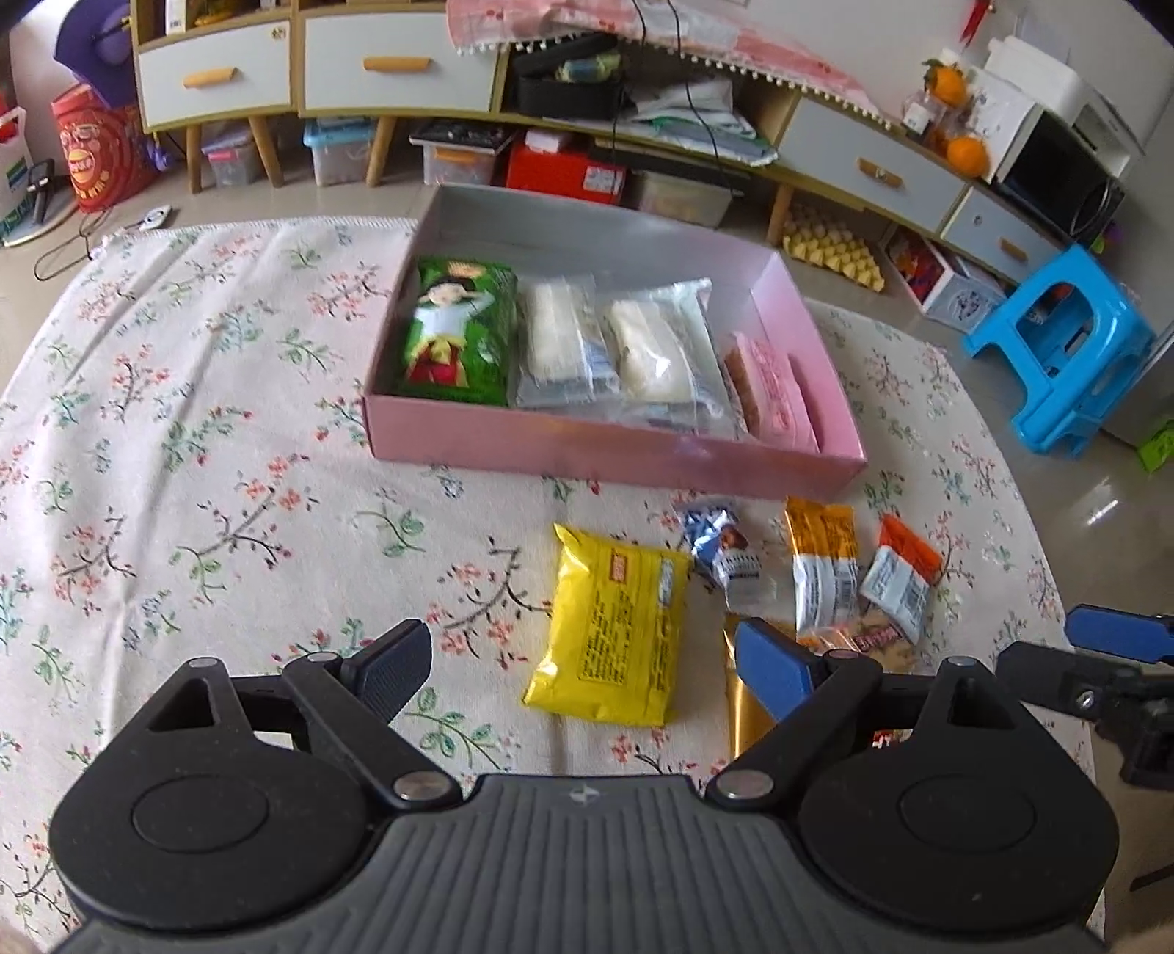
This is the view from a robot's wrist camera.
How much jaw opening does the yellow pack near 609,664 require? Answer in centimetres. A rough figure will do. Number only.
5
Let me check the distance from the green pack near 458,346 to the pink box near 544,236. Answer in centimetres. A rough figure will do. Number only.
17
